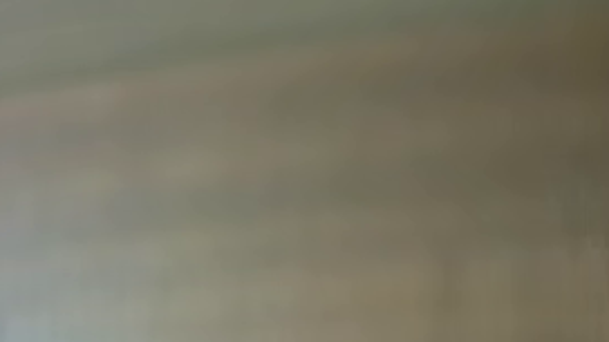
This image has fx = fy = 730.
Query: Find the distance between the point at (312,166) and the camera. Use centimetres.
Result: 59.4 centimetres
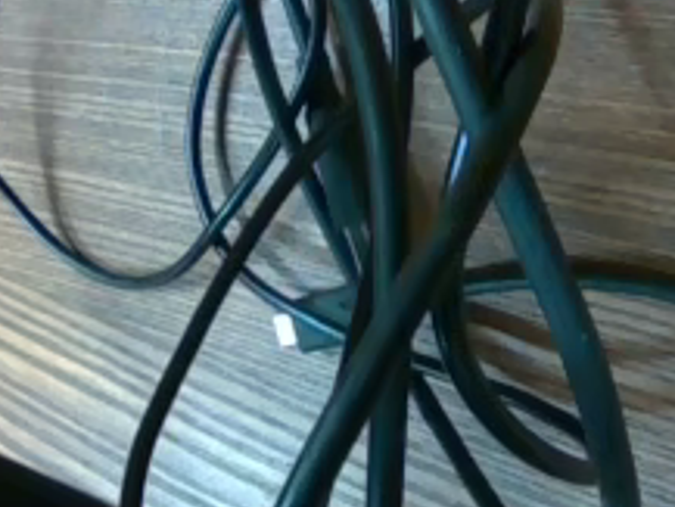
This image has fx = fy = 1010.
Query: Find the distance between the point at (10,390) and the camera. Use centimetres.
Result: 29.8 centimetres
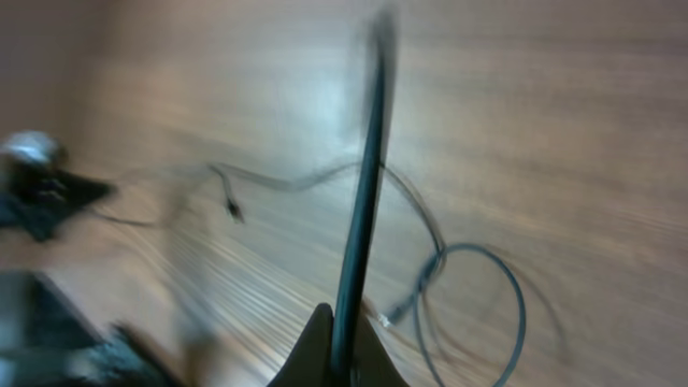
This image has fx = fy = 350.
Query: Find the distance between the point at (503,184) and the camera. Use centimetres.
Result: 29.2 centimetres
